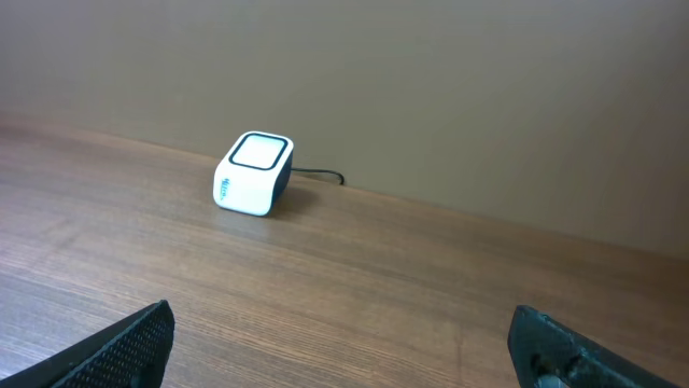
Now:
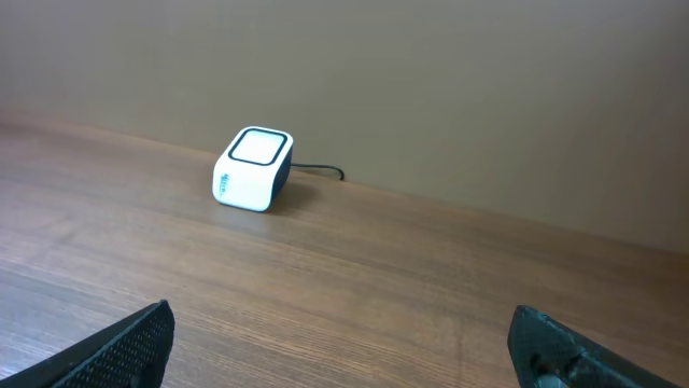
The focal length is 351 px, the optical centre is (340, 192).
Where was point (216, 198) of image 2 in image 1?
[217, 203]
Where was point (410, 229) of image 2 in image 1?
[410, 233]
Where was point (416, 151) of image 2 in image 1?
[415, 156]
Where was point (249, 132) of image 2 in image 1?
[249, 136]
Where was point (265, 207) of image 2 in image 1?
[265, 211]
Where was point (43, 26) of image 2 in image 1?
[46, 31]
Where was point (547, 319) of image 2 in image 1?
on the gripper
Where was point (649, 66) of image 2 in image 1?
[647, 72]
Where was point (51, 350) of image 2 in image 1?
[51, 354]
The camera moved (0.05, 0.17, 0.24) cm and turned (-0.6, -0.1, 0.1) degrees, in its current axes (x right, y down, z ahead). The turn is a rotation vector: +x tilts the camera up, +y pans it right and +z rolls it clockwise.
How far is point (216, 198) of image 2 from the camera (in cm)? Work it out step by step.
Same point in image 1: (217, 203)
Lens distortion: small
Corrected for the turn = (217, 203) rotated by (0.6, 0.1, -0.1) degrees = (218, 200)
Shift in x = 218 − 216 = 2 px, too small to triangulate
Depth by eye ≈ 50.8 cm
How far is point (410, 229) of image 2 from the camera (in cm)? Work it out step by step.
Same point in image 1: (410, 233)
Lens distortion: small
Corrected for the turn = (410, 233) rotated by (0.6, 0.1, -0.1) degrees = (411, 229)
Shift in x = 411 − 410 = 1 px, too small to triangulate
Depth by eye ≈ 52.6 cm
